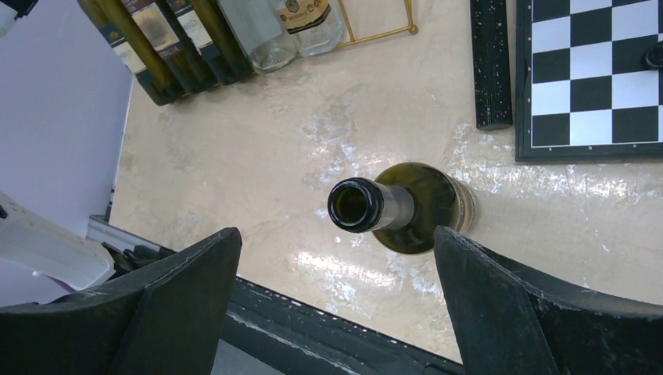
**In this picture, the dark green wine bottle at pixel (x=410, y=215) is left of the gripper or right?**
Right

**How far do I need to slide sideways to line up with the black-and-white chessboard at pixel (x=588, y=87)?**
Right: 265 mm

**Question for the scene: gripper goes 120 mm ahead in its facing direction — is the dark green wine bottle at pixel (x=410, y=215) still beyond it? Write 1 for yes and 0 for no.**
0

